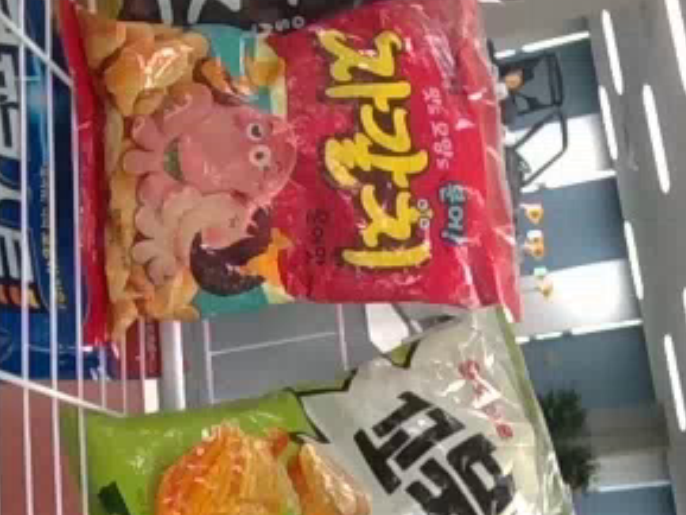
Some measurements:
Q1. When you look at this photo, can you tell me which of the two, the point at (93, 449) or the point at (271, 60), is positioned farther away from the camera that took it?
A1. Of the point at (93, 449) and the point at (271, 60), the more distant from the viewpoint is the point at (271, 60).

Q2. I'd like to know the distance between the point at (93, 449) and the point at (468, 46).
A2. The point at (93, 449) and the point at (468, 46) sit about 26.7 cm from each other.

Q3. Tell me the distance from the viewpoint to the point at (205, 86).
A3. Relative to the camera, the point at (205, 86) sits at a depth of 44.3 cm.

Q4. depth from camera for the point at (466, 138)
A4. From the lens, the point at (466, 138) is about 47.4 cm away.

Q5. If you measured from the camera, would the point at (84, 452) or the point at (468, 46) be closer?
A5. When the point at (84, 452) and the point at (468, 46) are compared by distance to the camera, the closer is the point at (84, 452).

